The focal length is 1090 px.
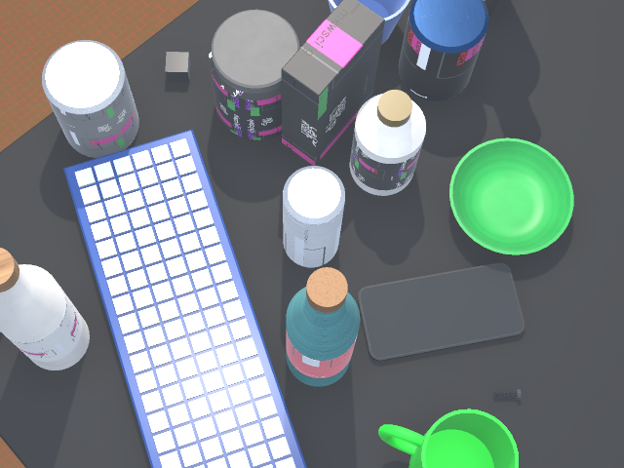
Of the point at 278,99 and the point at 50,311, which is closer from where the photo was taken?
the point at 50,311

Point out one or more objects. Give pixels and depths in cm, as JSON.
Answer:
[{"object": "can", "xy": [312, 215], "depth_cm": 91.0}, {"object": "keyboard", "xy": [180, 310], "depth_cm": 100.5}]

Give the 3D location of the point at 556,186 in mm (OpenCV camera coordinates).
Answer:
(236, -46, 1051)

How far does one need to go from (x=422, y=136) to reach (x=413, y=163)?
1.67 inches

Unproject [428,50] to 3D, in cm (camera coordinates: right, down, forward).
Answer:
(10.7, -16.9, 100.0)

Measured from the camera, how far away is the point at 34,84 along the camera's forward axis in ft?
5.78

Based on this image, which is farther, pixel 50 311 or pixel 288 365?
pixel 288 365

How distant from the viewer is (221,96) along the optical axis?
1.01 metres

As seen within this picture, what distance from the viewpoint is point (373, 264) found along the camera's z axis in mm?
1038

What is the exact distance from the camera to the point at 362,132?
97.1 cm

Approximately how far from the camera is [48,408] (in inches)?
38.89

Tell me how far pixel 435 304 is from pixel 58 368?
352 millimetres

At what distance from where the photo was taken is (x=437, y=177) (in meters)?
1.07

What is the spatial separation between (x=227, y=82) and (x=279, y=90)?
0.155 ft

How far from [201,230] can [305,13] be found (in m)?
0.26

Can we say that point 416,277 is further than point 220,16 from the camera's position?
No

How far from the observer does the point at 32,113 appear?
1.75m

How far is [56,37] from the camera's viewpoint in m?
1.79
